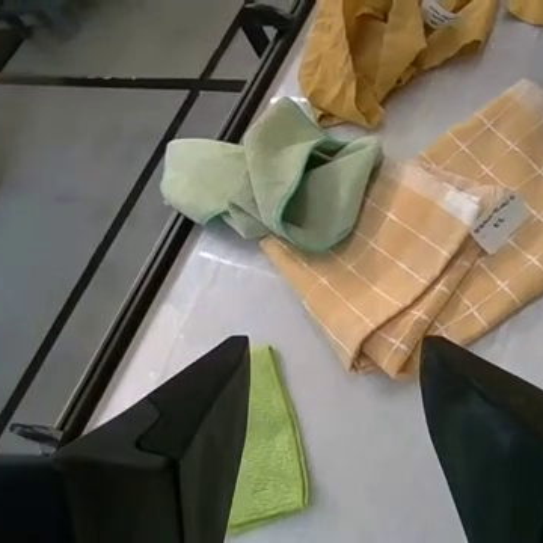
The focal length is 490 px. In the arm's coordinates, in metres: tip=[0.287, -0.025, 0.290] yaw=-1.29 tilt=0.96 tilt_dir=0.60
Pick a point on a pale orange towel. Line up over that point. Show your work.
Pale orange towel: at (418, 287)
Going straight down, the gripper lands at: (488, 501)
Offset right in the image: about -0.024 m
Offset up in the image: about 0.170 m
Image right, in the arm's axes = (cos(yaw), sin(yaw)) = (cos(-1.29), sin(-1.29)) = (0.277, -0.961)
Image up, in the arm's axes = (-sin(yaw), cos(yaw)) = (0.961, 0.277)
Move = offset right * image right + offset up * image up = -0.024 * (0.277, -0.961) + 0.170 * (0.961, 0.277) = (0.157, 0.070) m
Target = tip + move = (0.287, -0.025) + (0.157, 0.070) = (0.444, 0.045) m
Length of the move = sqrt(0.157^2 + 0.070^2) = 0.172 m
Lined up before moving (within 0.02 m)? 0.172 >= 0.02, so no
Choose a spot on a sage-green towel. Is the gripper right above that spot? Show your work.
Sage-green towel: at (281, 183)
Going straight down, the gripper lands at: (488, 501)
Offset right in the image: about -0.130 m
Offset up in the image: about 0.280 m
Image right, in the arm's axes = (cos(yaw), sin(yaw)) = (cos(-1.29), sin(-1.29)) = (0.277, -0.961)
Image up, in the arm's axes = (-sin(yaw), cos(yaw)) = (0.961, 0.277)
Move = offset right * image right + offset up * image up = -0.130 * (0.277, -0.961) + 0.280 * (0.961, 0.277) = (0.233, 0.202) m
Target = tip + move = (0.287, -0.025) + (0.233, 0.202) = (0.520, 0.177) m
Length of the move = sqrt(0.233^2 + 0.202^2) = 0.308 m
Lined up (within 0.02 m)? 0.308 >= 0.02, so no
